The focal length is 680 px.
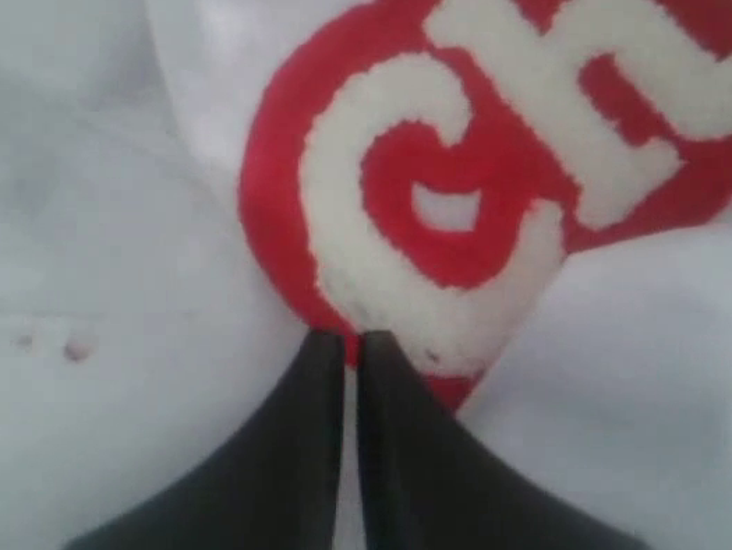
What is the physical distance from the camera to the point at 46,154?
136 millimetres

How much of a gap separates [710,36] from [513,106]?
1.54 inches

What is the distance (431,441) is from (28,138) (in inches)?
4.10

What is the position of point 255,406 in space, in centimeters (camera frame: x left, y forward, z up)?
(2.3, 14.2, -2.7)

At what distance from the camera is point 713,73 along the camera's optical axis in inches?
5.34

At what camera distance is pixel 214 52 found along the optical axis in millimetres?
129

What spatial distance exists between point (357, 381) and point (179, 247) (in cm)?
5.4

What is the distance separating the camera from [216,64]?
0.425 ft

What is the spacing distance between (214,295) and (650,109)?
97 mm

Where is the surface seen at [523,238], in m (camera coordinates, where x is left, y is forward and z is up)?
(-0.033, 0.145, 0.008)

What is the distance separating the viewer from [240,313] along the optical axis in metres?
0.141

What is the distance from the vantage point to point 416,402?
3.46 inches

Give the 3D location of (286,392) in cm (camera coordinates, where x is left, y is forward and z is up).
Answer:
(1.0, 9.1, -1.5)

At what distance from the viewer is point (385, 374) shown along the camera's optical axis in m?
0.095

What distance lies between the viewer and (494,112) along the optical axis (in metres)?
0.141

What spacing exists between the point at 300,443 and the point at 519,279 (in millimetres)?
80

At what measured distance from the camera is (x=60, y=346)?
13.6 centimetres
